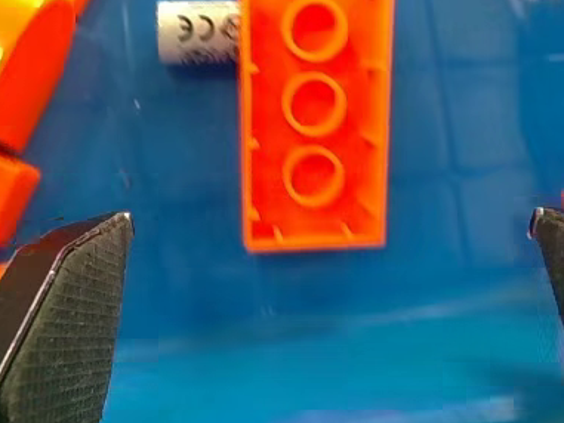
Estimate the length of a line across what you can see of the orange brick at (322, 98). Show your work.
True span: about 3.1 cm
Opposite edges: (240, 98), (388, 98)
Span in pixels = 388 - 240 = 148 px
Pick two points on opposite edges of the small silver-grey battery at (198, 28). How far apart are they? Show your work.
True span: about 1.4 cm
Opposite edges: (198, 0), (198, 64)
Span in pixels = 64 - 0 = 64 px
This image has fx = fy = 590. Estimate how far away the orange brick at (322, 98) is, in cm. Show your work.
Distance from the camera = focal length * true span / span in pixels = 590 * 3.1 / 148 = 12.4 cm
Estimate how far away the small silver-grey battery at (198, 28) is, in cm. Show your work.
Distance from the camera = focal length * true span / span in pixels = 590 * 1.4 / 64 = 12.9 cm
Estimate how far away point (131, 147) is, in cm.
14.0
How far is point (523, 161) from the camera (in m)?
0.15
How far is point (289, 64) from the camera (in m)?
0.12
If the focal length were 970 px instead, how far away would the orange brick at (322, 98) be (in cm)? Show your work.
Distance from the camera = focal length * true span / span in pixels = 970 * 3.1 / 148 = 20.3 cm
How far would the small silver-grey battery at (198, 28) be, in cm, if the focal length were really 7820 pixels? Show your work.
Distance from the camera = focal length * true span / span in pixels = 7820 * 1.4 / 64 = 171.1 cm
